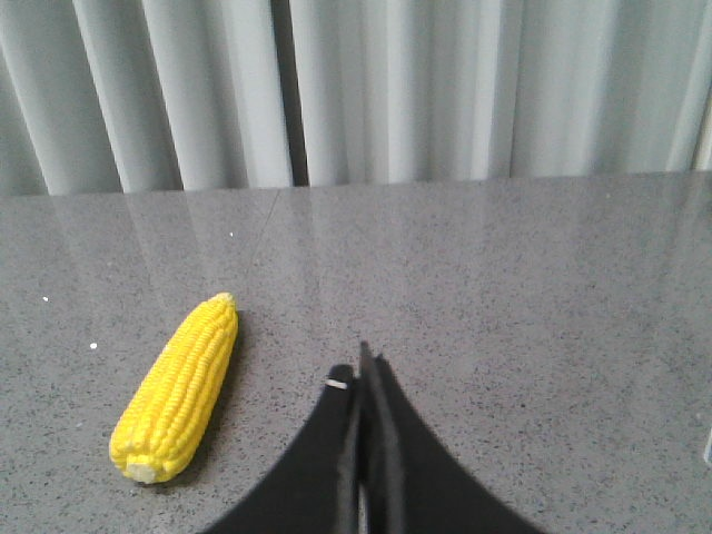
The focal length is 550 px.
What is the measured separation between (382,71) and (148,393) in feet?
1.648

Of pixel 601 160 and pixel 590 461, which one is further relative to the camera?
pixel 601 160

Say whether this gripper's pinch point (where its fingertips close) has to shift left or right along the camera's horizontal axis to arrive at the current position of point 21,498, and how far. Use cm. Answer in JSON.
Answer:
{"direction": "left", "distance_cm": 20.9}

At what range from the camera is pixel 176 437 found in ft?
1.095

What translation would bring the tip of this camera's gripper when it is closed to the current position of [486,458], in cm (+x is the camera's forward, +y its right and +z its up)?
(23.5, 8.3, -9.8)

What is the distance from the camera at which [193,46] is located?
0.702 metres

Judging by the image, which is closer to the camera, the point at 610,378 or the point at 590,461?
the point at 590,461

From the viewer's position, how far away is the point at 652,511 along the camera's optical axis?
0.314 meters

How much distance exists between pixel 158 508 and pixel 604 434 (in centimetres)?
28.7

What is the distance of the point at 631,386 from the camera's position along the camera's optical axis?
399 mm

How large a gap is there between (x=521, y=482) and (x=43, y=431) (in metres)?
0.326

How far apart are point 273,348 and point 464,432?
172 millimetres

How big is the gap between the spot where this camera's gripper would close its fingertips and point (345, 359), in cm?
32.9

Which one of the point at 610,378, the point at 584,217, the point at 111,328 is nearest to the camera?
the point at 610,378

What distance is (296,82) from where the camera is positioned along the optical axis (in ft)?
2.362

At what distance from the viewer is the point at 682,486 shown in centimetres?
32.7

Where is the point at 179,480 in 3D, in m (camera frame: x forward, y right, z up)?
(0.351, -0.110, -0.143)

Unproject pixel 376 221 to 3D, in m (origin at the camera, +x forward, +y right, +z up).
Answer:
(0.657, 0.029, 0.039)

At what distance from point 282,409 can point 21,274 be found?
0.371 m

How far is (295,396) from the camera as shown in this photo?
410mm

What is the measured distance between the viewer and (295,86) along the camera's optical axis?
2.368 ft

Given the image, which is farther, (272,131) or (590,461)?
(272,131)

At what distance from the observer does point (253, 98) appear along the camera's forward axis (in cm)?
71.8

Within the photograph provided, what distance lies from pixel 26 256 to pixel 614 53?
2.404ft

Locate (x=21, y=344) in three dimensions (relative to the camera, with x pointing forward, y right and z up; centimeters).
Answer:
(47.9, -28.7, -7.8)

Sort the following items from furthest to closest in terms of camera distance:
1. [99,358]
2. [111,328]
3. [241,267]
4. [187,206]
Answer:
[187,206] > [241,267] > [111,328] > [99,358]

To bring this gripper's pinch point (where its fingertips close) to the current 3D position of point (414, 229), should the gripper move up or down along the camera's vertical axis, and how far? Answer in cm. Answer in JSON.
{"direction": "up", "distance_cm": 6.0}
